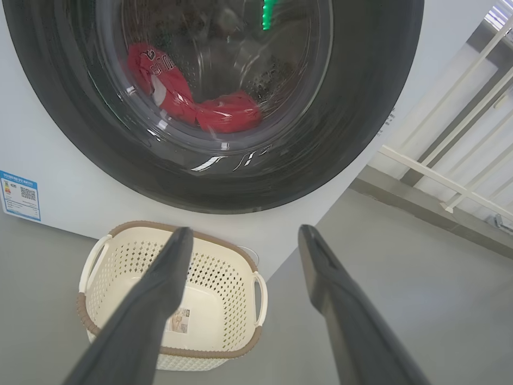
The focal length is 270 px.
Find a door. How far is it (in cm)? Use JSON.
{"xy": [223, 184], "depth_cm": 41.2}
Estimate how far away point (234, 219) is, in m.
0.512
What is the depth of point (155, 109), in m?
0.437
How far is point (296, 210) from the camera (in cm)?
49.5
